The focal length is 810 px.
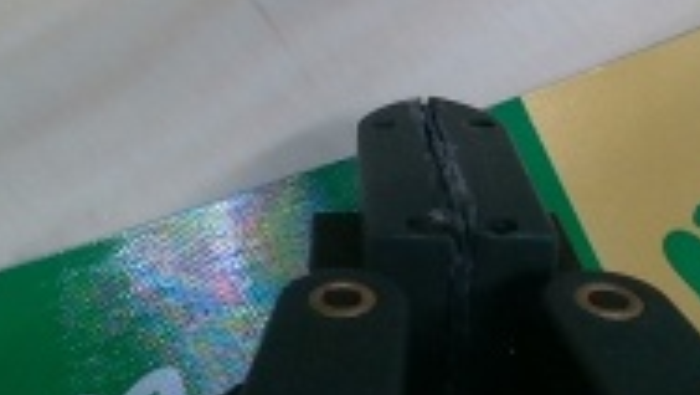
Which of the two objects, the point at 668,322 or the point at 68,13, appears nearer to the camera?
the point at 668,322

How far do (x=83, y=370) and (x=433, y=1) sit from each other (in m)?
0.07

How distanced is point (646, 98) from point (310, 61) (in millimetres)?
50

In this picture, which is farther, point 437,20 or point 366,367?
point 437,20

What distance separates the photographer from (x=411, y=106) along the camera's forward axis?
0.11 metres

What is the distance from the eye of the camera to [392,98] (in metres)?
0.12

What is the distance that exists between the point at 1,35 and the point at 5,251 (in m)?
0.03

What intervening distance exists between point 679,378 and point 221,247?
66 millimetres

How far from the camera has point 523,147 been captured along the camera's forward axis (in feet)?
0.38

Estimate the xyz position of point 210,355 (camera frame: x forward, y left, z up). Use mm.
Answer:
(109, 18, -21)

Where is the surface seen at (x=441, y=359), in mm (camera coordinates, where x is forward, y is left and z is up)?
(79, -9, -15)

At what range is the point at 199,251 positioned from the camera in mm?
113

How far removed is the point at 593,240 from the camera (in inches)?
4.44

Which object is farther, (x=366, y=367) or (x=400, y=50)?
(x=400, y=50)

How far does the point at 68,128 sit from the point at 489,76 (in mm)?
62

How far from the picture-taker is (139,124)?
0.12 m

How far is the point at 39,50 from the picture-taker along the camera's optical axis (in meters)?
0.12

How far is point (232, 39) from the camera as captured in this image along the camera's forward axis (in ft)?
0.40

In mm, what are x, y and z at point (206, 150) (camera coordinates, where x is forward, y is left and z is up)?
(116, 21, 7)

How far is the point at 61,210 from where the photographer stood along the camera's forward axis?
11.4cm
